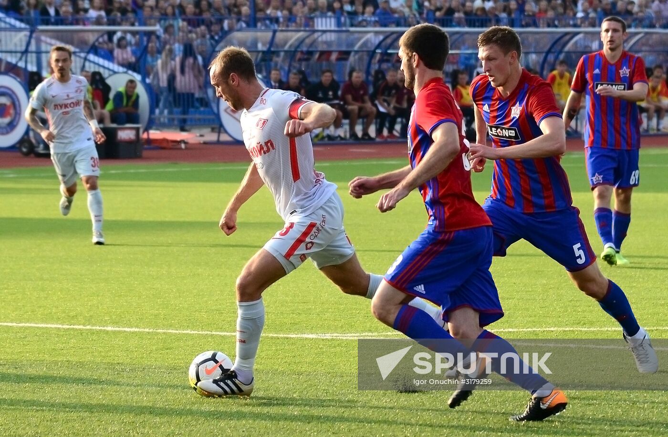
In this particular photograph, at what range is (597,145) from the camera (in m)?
18.6

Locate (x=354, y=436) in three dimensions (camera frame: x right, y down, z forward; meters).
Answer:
(0.09, 0.94, 9.07)

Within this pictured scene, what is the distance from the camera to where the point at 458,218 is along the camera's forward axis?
9.45 metres

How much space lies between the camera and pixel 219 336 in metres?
13.3

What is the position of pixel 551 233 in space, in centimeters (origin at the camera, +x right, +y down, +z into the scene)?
(119, 8, 1148)

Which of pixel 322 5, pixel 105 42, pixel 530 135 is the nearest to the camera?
pixel 530 135

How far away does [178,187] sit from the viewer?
33.9 m

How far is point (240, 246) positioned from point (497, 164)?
33.6 feet

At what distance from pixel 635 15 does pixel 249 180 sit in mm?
58228

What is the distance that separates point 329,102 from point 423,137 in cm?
4155

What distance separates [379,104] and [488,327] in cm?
3935

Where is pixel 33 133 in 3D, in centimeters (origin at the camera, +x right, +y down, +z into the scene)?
(-641, -181, 4497)

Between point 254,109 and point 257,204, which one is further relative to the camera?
point 257,204

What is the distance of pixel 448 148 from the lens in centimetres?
893

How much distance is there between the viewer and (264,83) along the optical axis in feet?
164

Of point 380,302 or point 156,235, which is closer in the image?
point 380,302

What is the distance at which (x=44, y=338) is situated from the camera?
520 inches

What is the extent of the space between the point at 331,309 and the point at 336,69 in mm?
39161

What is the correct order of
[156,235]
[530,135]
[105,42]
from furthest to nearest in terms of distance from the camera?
[105,42], [156,235], [530,135]

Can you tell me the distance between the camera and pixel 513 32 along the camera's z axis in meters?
11.0

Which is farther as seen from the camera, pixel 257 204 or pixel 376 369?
pixel 257 204

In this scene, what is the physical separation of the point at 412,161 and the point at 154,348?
3505 millimetres

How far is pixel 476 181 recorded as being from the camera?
35187 millimetres
